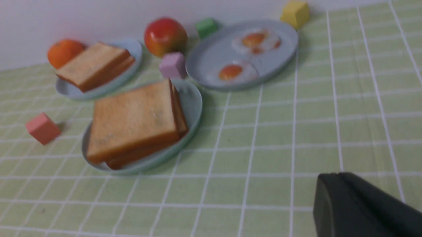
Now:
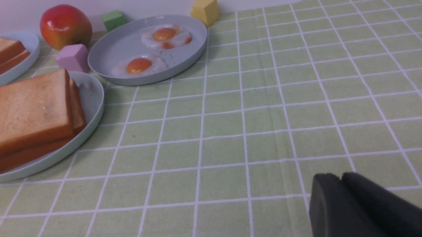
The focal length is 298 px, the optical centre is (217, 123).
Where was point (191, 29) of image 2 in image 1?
[280, 33]
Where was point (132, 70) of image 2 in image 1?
[224, 76]
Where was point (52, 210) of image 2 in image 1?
[164, 202]
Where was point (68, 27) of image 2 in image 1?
[168, 37]
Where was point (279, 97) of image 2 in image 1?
[377, 106]
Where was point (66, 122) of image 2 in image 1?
[174, 128]
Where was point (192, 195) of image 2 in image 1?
[286, 200]
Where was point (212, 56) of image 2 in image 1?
[302, 60]
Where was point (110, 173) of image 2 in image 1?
[211, 173]
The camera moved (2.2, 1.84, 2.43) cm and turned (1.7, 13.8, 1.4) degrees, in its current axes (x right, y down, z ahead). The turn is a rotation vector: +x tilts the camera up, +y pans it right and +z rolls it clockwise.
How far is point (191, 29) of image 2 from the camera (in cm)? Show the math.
Match in image 1: (280, 33)
Lens distortion: small
Corrected for the turn = (280, 33) rotated by (-1.7, -13.8, -1.4) degrees = (205, 44)
Parallax in y = 44 − 29 = 15 px
Pixels from centre = 44 − 123 = -79 px
Depth = (focal length × move down − pixels from centre × move ahead) ÷ parallax = (298 × 1.84 − (-79) × 2.43) ÷ 15 = (548.32 − (-191.97)) ÷ 15 = 740.29 ÷ 15 = 49.4 cm
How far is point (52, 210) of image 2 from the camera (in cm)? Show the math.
Match in image 1: (164, 202)
Lens distortion: small
Corrected for the turn = (164, 202) rotated by (-1.7, -13.8, -1.4) degrees = (86, 220)
Parallax in x = 86 − 52 = 34 px
Pixels from centre = 86 − 217 = -131 px
Depth = (focal length × move right − pixels from centre × move ahead) ÷ parallax = (298 × 2.2 − (-131) × 2.43) ÷ 34 = (655.6 − (-318.33)) ÷ 34 = 973.93 ÷ 34 = 28.6 cm
